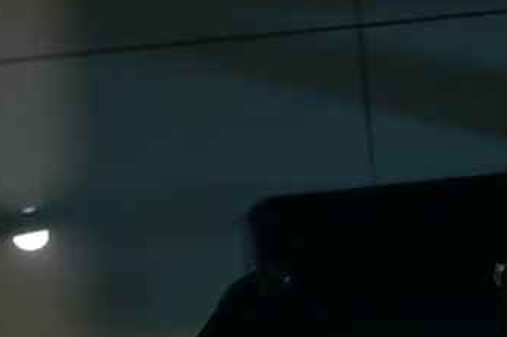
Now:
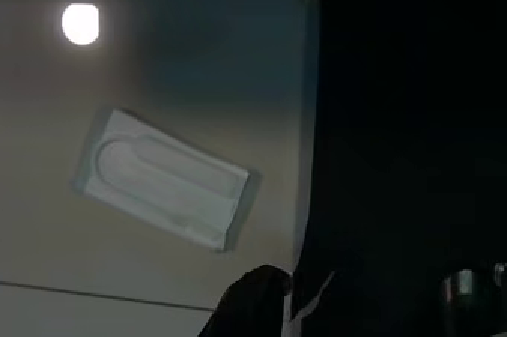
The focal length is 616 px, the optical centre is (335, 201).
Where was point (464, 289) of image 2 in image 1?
out of view
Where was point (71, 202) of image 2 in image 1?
out of view
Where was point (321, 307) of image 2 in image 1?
out of view
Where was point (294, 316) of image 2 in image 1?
out of view
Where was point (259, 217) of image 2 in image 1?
out of view
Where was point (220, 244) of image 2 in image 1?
out of view
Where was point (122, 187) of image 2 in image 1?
out of view
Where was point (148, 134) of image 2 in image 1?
out of view
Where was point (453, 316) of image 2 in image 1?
out of view
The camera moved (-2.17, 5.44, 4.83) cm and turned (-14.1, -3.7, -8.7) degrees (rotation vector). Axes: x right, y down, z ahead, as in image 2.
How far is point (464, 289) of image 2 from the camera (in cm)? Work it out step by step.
Match in image 1: out of view, so can't triangulate
Estimated depth ≈ 65.1 cm
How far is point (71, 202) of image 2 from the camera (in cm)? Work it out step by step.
Match in image 1: out of view, so can't triangulate
Estimated depth ≈ 70.6 cm
